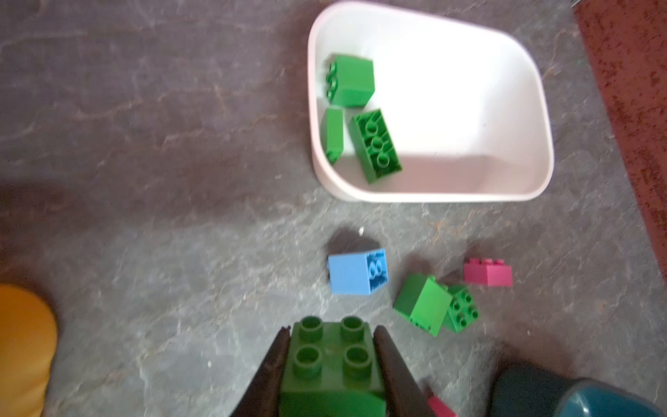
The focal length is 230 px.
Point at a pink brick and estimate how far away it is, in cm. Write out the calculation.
Pixel: (492, 274)
Opposite edges: (488, 259), (488, 285)
Span in pixels = 285 - 259 = 26 px
Real span ≈ 2.5 cm
Depth = focal length × real span / span in pixels = 230 × 2.5 / 26 = 22.1 cm
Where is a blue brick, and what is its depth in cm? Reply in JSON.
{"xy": [357, 271], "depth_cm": 20.2}
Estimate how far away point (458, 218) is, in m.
0.273
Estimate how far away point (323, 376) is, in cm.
7.2
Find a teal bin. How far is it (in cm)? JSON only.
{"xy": [531, 393], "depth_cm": 21.5}
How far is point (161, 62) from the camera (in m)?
0.219
